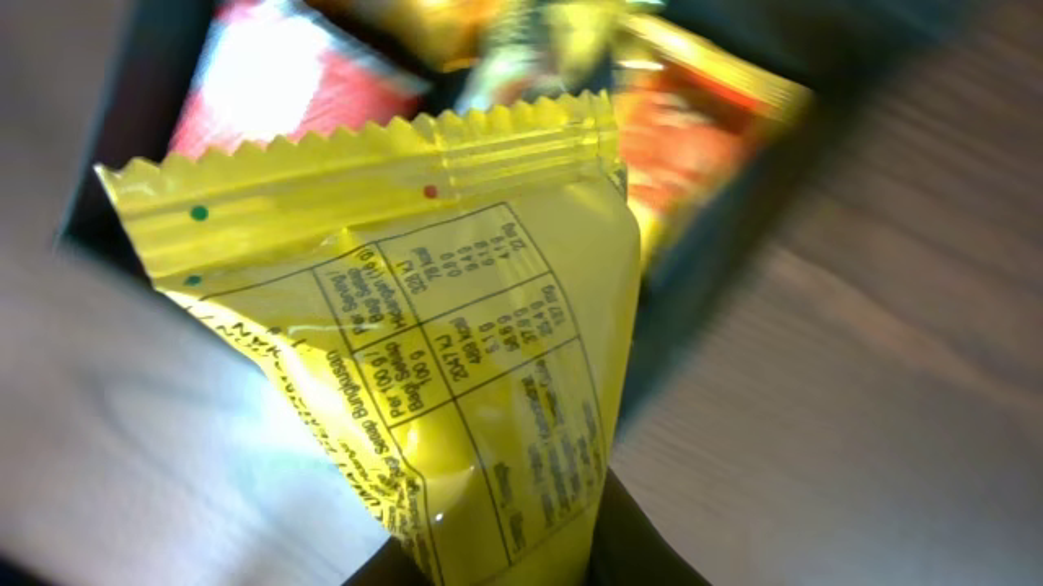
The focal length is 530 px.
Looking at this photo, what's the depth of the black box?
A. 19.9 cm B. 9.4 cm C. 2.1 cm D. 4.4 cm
A.
